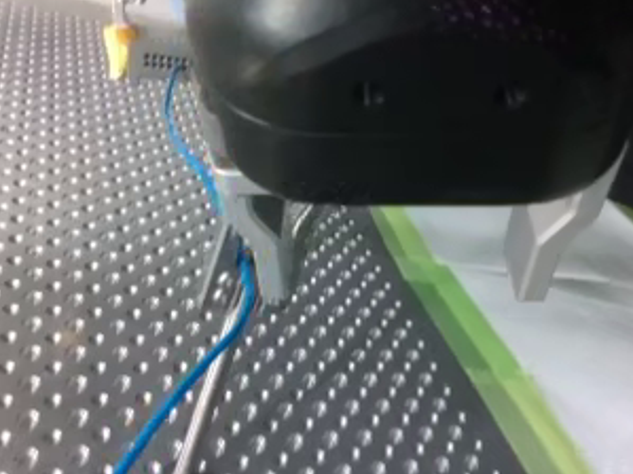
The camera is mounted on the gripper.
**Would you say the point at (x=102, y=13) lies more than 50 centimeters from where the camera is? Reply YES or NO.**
YES

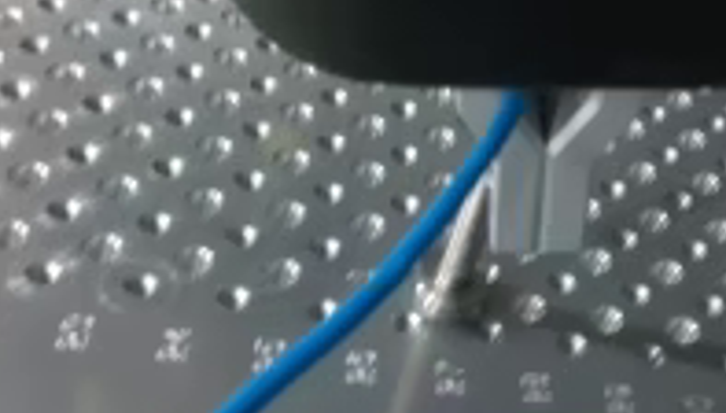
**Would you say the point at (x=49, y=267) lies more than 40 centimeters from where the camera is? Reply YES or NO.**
NO

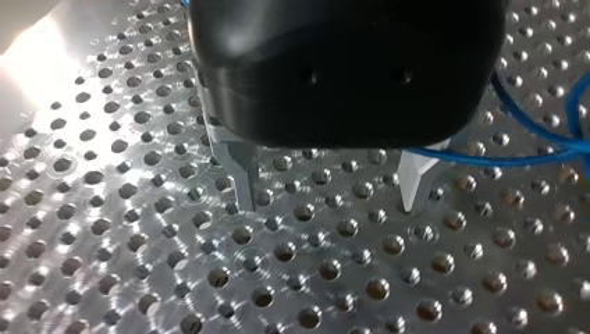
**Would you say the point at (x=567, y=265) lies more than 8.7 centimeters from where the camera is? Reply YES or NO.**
YES

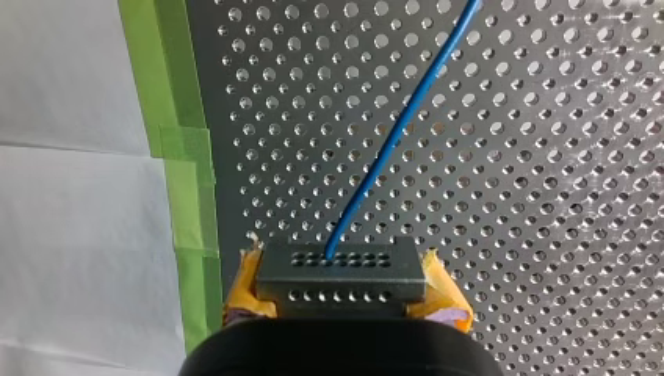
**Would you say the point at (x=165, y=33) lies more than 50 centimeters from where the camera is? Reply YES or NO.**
NO

